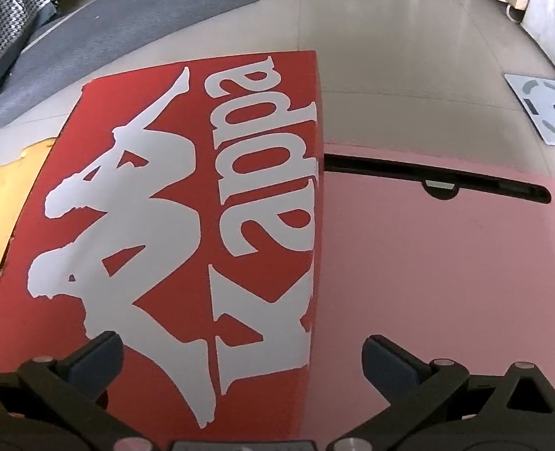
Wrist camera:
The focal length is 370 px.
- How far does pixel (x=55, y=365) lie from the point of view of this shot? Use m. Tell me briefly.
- Measured from the camera, pixel (x=55, y=365) is 0.083 m away.
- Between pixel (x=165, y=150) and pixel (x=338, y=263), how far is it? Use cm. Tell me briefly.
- The Euclidean distance from pixel (x=338, y=263) to pixel (x=165, y=150) measures 17.7 cm.
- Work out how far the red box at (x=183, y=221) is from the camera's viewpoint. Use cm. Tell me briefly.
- Along the camera's viewing axis, the red box at (x=183, y=221) is 23.2 cm out.
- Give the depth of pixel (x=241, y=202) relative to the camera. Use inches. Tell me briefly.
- The camera sees pixel (x=241, y=202) at a depth of 9.2 in.
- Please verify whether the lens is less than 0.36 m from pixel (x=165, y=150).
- Yes.
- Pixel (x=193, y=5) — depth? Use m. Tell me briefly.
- The estimated depth of pixel (x=193, y=5) from the camera is 1.019 m.
